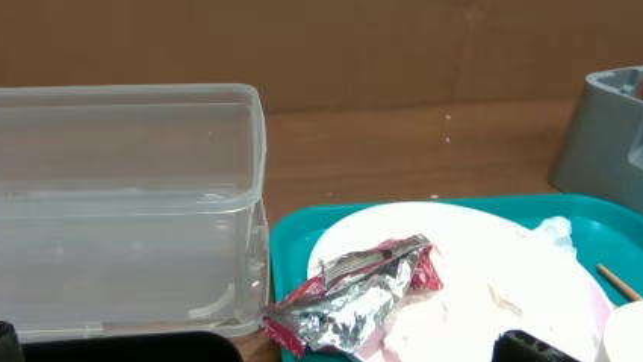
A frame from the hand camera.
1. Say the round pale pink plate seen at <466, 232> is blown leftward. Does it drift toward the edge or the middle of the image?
The middle.
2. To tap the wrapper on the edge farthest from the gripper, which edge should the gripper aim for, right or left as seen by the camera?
Right.
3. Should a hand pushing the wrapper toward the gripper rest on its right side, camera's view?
Yes.
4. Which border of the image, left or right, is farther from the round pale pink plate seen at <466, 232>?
Left.
